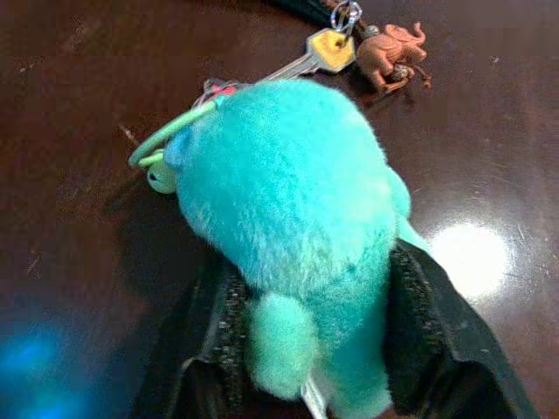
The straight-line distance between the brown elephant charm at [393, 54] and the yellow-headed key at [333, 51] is 1.1 inches.
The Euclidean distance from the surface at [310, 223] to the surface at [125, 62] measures 5.1 inches.
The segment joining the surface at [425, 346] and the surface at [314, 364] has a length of 1.1 inches.
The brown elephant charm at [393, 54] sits 6.0 inches from the camera.
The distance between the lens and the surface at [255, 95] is 3.6 inches.
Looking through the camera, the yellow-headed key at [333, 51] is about 6.4 inches away.
